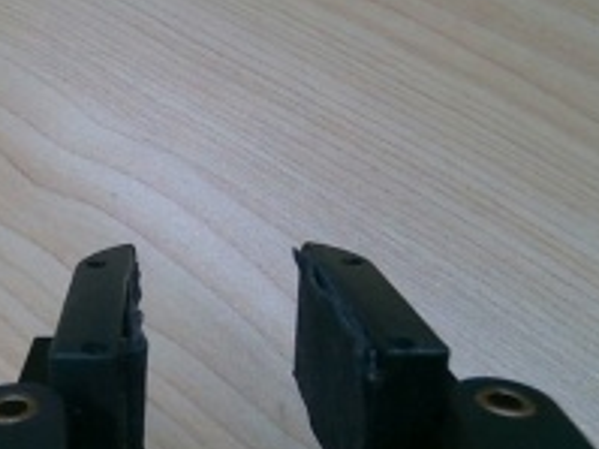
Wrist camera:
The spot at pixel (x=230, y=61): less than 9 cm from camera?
Nope
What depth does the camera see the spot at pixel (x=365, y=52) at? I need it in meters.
Somewhere near 0.214 m.
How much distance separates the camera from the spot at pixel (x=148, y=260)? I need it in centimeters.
Approximately 17.1 cm.
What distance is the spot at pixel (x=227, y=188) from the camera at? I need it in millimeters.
I'd estimate 184 mm.
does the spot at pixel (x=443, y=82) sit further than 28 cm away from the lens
Nope
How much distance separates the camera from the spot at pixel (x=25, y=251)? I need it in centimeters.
Somewhere near 16.9 cm.
